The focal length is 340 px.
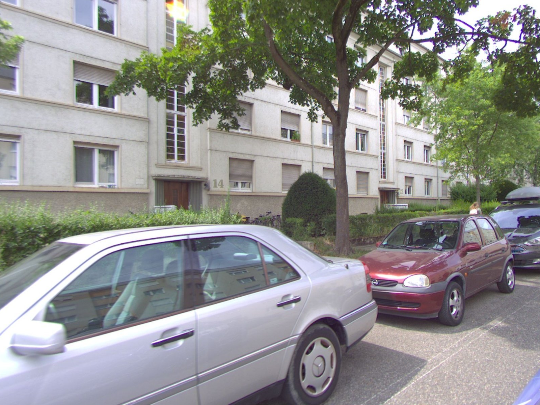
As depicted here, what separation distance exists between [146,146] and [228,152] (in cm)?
412

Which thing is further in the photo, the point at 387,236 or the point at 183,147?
the point at 183,147

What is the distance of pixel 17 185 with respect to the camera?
1190cm

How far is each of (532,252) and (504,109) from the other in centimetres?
499

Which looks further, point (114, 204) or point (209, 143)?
point (209, 143)

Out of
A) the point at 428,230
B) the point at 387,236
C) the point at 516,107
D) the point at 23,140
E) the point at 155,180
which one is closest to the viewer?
the point at 387,236

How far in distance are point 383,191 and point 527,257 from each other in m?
20.1

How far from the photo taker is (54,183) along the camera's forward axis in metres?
12.6

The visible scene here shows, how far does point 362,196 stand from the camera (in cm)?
2415

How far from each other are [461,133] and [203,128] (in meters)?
13.2

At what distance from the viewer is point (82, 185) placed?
1338 cm

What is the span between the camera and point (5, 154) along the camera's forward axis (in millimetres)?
12217

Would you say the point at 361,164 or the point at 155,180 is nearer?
the point at 155,180

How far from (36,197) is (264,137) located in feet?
35.2

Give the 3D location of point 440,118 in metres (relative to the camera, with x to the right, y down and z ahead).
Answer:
(8.55, -4.06, 16.41)

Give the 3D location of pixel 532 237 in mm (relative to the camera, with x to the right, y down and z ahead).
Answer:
(5886, 756, 7261)

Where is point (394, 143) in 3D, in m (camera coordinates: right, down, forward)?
(10.32, -4.73, 27.24)

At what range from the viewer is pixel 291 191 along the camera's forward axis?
46.6 ft

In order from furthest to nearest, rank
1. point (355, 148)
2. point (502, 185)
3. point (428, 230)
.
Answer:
point (502, 185), point (355, 148), point (428, 230)

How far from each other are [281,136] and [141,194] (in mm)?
8701

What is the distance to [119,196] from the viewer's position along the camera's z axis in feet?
45.9

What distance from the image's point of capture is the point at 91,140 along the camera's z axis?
1342 centimetres

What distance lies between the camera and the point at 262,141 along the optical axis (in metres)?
18.6
